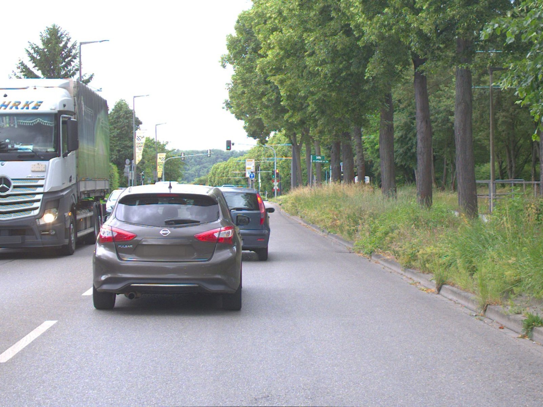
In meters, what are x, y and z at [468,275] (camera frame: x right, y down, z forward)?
(2.71, 0.98, 16.01)

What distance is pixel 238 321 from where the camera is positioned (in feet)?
42.8

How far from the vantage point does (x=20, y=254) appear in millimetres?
26118

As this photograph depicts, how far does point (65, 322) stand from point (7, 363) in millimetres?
2867

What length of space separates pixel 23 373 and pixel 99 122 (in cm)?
2000

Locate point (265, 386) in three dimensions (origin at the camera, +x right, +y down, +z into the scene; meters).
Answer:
(-0.05, 1.40, 8.96)

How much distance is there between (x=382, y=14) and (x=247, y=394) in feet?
52.2

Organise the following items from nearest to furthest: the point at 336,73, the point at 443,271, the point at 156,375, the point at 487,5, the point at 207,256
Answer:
1. the point at 156,375
2. the point at 207,256
3. the point at 443,271
4. the point at 487,5
5. the point at 336,73

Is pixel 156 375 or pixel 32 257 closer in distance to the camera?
pixel 156 375

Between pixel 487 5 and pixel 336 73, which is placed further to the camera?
pixel 336 73

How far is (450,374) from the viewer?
31.6ft

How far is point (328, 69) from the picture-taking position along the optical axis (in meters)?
38.5

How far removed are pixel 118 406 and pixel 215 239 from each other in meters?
5.36

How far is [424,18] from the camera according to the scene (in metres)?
20.4

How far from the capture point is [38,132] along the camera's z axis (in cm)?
2618

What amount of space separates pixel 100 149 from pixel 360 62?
18.4m

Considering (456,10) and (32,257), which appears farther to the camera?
(32,257)

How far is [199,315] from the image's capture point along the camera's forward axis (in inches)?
533

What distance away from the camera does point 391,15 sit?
996 inches

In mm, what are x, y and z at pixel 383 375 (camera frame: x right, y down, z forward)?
(907, 1379, 9422)

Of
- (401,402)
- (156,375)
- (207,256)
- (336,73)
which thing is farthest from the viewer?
(336,73)

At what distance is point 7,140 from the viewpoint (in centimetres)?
2610

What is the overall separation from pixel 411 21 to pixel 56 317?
41.2 feet
